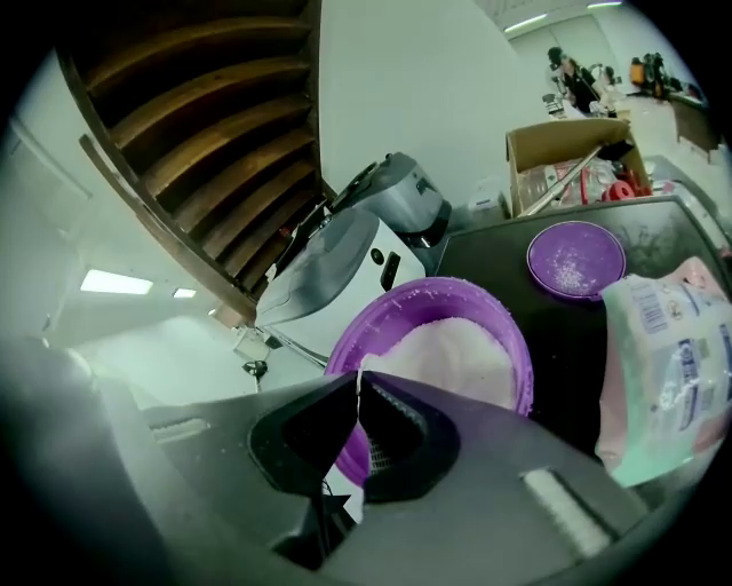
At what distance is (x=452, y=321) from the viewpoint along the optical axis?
0.16 metres

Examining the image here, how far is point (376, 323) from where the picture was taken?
7.65 inches

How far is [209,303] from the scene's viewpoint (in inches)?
136.00

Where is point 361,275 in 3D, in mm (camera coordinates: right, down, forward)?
(-3, -37, 453)

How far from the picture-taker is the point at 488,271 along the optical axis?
11.34 inches

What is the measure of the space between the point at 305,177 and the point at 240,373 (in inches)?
134.88

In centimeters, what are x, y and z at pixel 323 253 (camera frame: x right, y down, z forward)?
(-9.8, -8.7, 41.1)

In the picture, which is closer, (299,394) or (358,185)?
(299,394)

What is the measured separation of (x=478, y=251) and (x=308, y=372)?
2.31 meters

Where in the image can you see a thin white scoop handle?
[358,390]

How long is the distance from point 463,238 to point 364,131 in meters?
1.13

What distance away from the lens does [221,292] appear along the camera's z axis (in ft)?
3.71

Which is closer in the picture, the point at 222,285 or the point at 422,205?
the point at 422,205

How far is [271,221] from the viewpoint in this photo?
1.34m

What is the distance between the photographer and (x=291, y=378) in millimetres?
2278

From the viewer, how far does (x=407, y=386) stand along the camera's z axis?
0.271 ft

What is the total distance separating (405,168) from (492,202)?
1.582 feet

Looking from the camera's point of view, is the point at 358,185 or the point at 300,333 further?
the point at 358,185

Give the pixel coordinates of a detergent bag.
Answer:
(675, 366)
